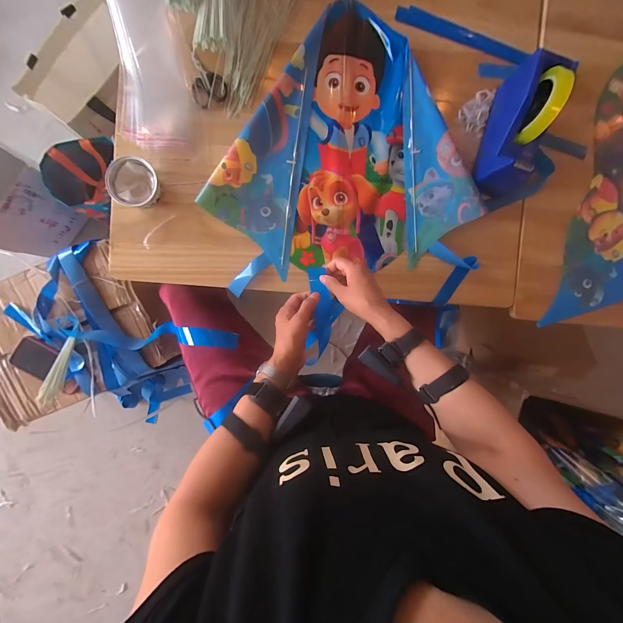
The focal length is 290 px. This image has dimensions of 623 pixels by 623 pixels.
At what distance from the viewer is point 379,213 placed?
1.816ft

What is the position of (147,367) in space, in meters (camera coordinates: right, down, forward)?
(-0.425, 0.145, 0.740)

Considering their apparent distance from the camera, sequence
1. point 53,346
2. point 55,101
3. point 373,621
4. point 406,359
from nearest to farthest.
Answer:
point 373,621 < point 406,359 < point 53,346 < point 55,101

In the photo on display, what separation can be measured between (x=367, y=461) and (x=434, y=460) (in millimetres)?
69

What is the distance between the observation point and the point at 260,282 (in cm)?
53.5

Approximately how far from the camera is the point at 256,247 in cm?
53.8

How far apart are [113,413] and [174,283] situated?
2.482 ft

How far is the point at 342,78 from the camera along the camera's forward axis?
53.9 cm

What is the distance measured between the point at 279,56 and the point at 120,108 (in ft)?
1.001

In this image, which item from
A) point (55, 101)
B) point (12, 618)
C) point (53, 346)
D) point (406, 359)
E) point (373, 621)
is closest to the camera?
point (373, 621)

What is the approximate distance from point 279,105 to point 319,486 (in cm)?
60.9

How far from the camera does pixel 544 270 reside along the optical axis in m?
0.587

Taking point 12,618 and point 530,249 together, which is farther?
point 12,618

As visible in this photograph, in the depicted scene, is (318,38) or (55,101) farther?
(55,101)

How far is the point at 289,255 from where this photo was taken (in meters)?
0.541

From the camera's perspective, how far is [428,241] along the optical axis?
1.816ft

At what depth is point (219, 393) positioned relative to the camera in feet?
1.767

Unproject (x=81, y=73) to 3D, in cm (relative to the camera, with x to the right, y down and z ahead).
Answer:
(-65.7, -67.9, 81.4)

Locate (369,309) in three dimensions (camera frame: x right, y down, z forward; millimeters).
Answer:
(88, -2, 431)

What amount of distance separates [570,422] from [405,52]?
934 mm

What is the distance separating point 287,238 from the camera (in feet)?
1.774

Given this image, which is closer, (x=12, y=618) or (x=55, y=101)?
(x=55, y=101)

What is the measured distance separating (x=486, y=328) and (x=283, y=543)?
0.999 meters
